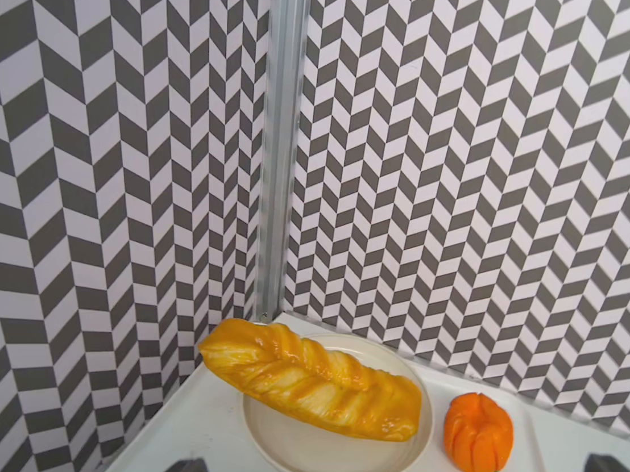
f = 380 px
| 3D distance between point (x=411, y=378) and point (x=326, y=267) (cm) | 18 |
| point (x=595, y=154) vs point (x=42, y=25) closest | point (x=42, y=25) |
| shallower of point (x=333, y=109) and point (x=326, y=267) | point (x=333, y=109) |
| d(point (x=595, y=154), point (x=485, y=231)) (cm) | 13 |
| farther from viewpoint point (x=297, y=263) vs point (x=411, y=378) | point (x=297, y=263) |
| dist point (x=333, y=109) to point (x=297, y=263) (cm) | 21 |
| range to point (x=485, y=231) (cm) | 44 |
